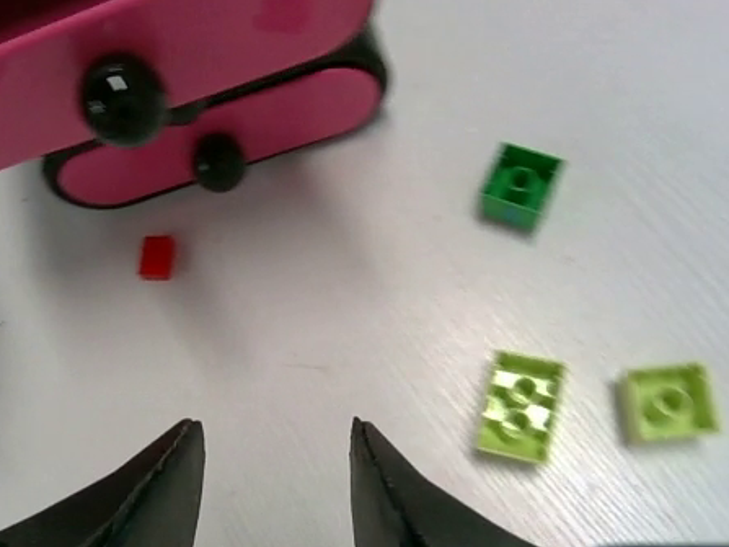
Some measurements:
Looking at the picture, what's the actual width of the small dark green lego at column 517, row 191? Spell it out.
Answer:
Three centimetres.
the depth at the small dark green lego at column 517, row 191? Spell it out.
Answer:
Thirty-one centimetres.
What distance separates the red lego at column 159, row 249 from the small dark green lego at column 517, row 191? Spell it out.
Answer:
Twenty centimetres.
